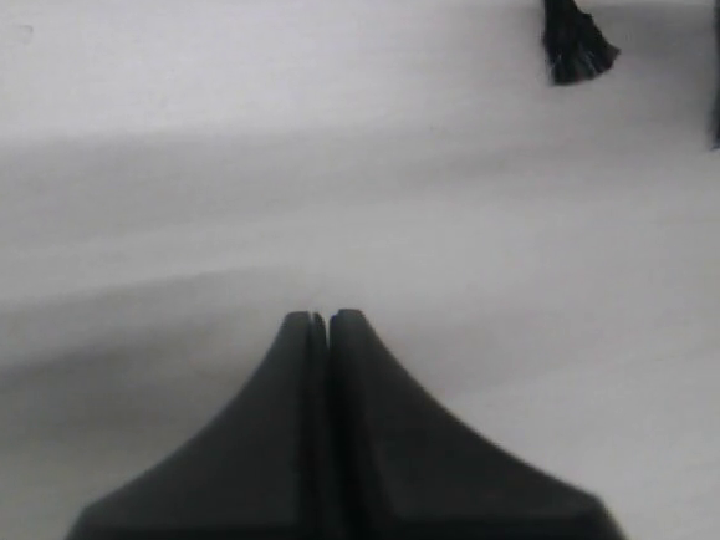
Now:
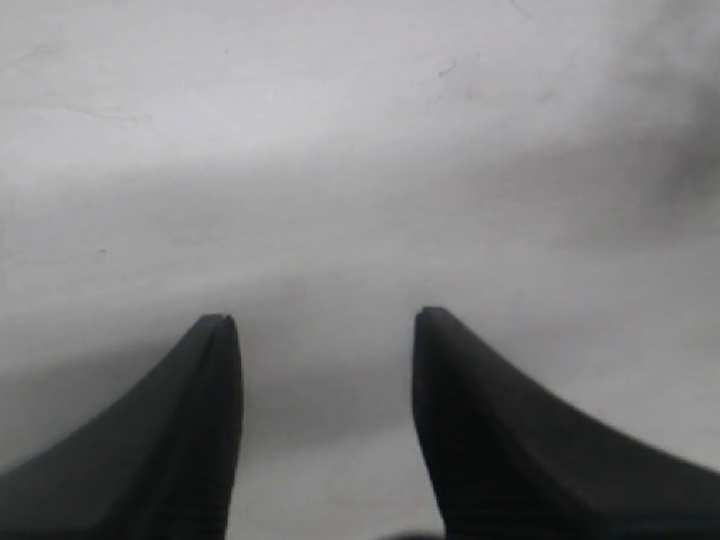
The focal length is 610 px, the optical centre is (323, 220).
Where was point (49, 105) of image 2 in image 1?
out of view
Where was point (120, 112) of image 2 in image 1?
out of view
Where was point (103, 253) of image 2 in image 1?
[31, 32]
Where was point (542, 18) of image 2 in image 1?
out of view
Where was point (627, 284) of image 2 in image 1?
[605, 150]
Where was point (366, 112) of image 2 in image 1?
out of view
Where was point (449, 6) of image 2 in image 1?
out of view
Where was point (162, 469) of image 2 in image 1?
on the gripper
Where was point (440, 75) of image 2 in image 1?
out of view
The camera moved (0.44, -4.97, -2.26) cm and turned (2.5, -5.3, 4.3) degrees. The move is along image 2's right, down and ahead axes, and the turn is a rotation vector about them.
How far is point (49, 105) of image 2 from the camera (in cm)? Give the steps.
Same point in image 1: out of view, so can't triangulate
Depth by eye ≈ 19.8 cm
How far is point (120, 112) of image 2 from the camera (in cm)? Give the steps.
Same point in image 1: out of view, so can't triangulate
Depth by eye ≈ 20.2 cm
